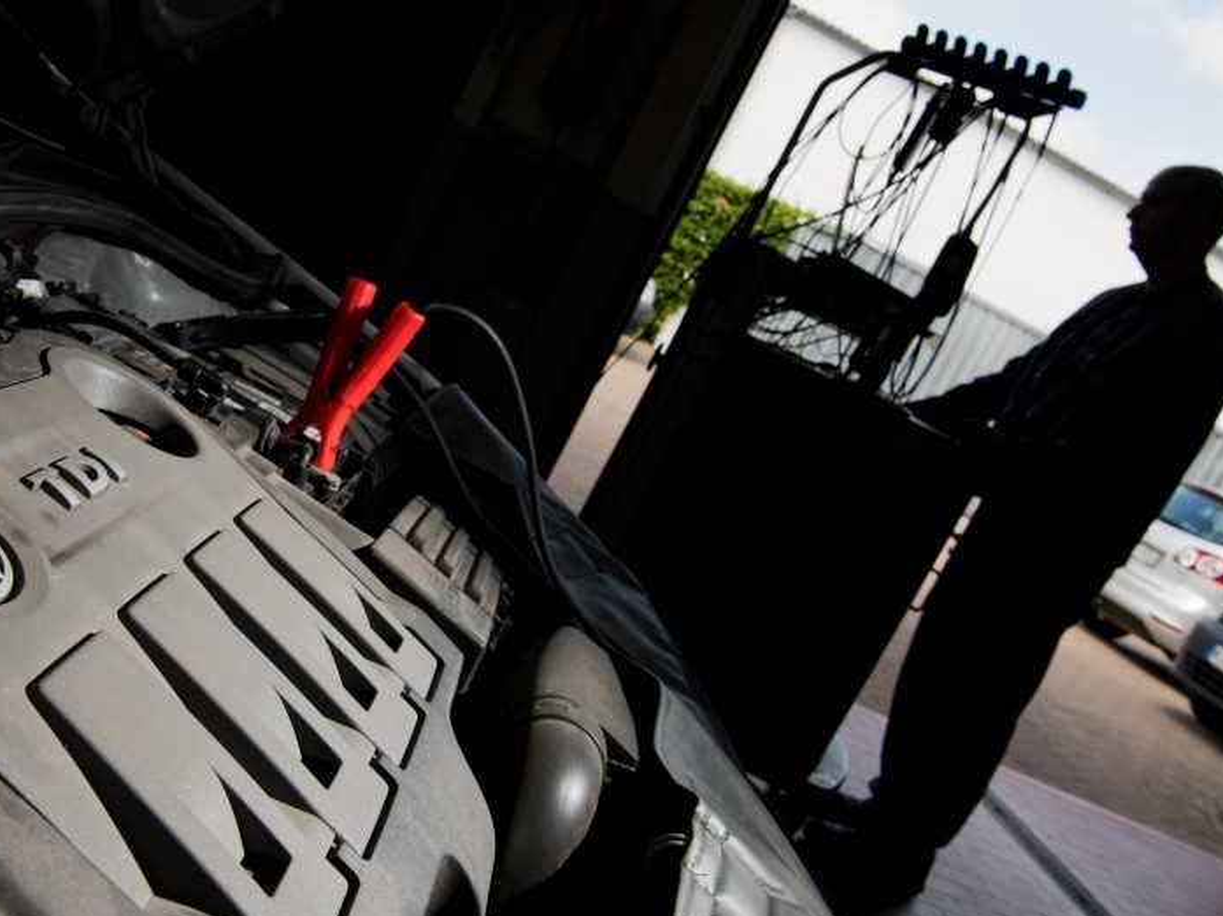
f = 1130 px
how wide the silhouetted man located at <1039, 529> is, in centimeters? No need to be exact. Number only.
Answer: 49
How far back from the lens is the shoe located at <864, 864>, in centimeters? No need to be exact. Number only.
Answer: 230
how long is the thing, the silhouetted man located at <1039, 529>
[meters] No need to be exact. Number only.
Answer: 1.52
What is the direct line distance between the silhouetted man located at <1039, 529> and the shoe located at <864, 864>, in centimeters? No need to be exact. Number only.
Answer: 76
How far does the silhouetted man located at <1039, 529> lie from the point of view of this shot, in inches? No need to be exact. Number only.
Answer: 82
